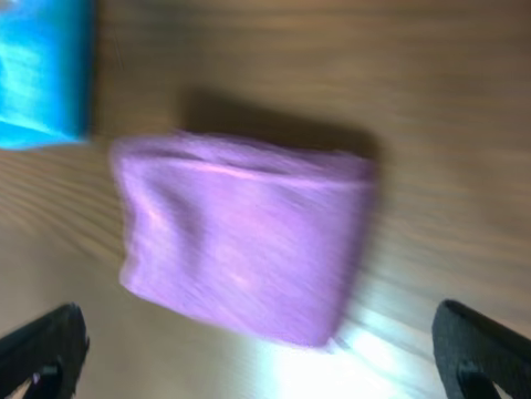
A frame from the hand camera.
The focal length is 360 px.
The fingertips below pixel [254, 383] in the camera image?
No
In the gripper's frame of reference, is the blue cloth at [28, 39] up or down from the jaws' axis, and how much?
Up by 0.068 m
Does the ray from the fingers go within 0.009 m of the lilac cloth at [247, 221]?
No
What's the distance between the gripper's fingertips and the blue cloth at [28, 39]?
0.347 m
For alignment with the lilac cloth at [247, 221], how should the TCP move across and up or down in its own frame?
Left by 0.003 m and down by 0.022 m
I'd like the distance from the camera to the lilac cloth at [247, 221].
0.197 m
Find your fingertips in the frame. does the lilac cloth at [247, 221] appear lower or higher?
Higher
